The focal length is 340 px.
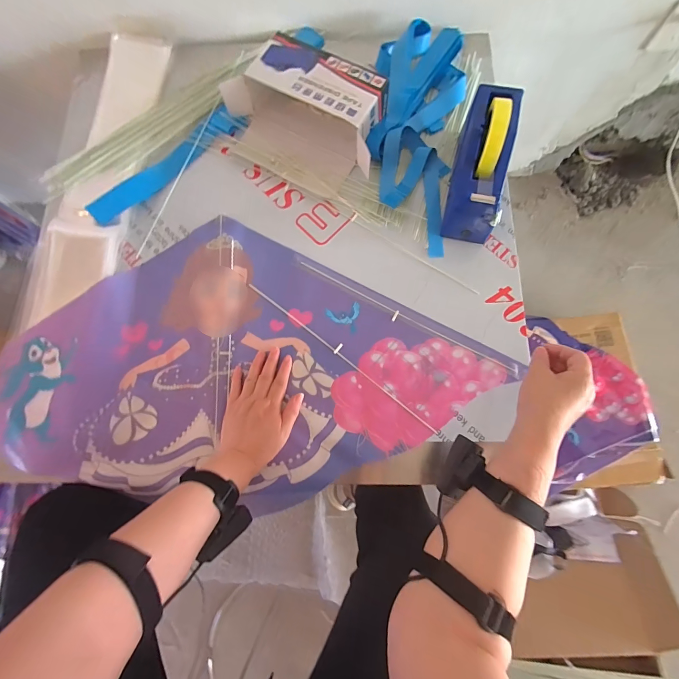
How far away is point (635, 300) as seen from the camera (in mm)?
982

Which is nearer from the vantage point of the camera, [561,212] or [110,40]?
[110,40]

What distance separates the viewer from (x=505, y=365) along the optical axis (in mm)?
498

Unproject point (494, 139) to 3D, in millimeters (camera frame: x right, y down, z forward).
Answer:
(207, -266, 457)

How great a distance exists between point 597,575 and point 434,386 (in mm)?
835

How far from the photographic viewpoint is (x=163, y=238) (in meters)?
0.569

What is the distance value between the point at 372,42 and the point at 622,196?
0.854 m

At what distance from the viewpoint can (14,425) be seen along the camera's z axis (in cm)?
49.0

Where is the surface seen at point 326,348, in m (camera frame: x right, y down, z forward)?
(-0.020, 0.014, 0.516)

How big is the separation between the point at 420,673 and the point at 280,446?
0.880 feet

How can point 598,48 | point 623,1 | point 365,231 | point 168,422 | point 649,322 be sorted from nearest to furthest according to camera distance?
point 168,422 → point 365,231 → point 623,1 → point 598,48 → point 649,322

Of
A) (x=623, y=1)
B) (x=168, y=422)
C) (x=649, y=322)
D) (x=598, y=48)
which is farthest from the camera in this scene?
(x=649, y=322)

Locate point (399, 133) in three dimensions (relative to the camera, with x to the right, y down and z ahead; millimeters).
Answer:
(95, -326, 544)

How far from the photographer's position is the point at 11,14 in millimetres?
880

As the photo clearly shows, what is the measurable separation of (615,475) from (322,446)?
0.711 m

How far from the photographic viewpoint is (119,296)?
0.537m

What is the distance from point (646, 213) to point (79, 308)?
55.15 inches

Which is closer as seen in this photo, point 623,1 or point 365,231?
point 365,231

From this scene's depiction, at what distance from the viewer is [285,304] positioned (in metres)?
0.537

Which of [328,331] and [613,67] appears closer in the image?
[328,331]

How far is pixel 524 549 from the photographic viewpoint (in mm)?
333

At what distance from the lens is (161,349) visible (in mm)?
528

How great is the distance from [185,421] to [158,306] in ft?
0.612
